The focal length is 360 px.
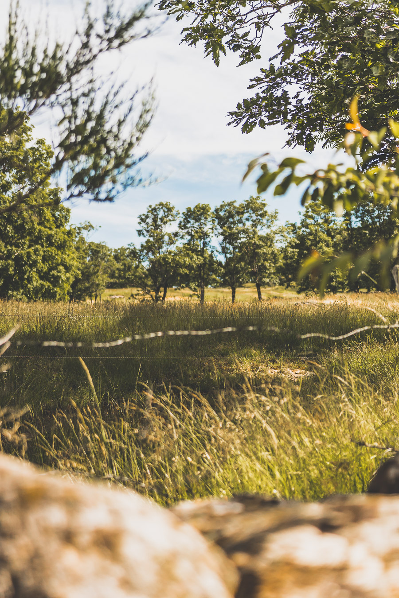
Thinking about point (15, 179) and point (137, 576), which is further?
point (15, 179)

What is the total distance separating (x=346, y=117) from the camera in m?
5.45

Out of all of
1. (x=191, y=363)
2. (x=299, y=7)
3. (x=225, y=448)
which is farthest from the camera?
(x=191, y=363)

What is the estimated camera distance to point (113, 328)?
8.16 metres

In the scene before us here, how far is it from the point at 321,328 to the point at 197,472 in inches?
257

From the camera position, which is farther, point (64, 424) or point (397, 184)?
point (64, 424)

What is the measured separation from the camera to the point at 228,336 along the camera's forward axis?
26.4ft

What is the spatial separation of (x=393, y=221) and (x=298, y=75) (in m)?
28.3

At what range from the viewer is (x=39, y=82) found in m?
4.91

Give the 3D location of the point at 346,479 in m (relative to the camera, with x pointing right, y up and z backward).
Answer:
(0.78, -0.96, -1.92)

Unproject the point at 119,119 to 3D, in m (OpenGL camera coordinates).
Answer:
(-1.17, 2.65, -5.36)

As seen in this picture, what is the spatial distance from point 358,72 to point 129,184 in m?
3.48

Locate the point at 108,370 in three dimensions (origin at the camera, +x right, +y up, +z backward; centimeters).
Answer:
(-161, -127, -643)

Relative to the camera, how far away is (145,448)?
11.0 feet

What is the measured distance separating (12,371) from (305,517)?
6.59m

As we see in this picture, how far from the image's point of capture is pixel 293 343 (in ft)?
25.4

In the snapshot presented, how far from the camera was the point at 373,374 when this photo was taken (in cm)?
471

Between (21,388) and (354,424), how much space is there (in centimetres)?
475

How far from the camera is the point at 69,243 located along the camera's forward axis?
2784 centimetres

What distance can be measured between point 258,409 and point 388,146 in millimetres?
4079

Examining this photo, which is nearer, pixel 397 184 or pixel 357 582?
pixel 357 582

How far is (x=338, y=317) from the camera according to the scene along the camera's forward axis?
8.48 m

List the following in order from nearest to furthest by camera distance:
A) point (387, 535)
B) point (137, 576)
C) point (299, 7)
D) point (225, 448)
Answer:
point (137, 576) < point (387, 535) < point (225, 448) < point (299, 7)
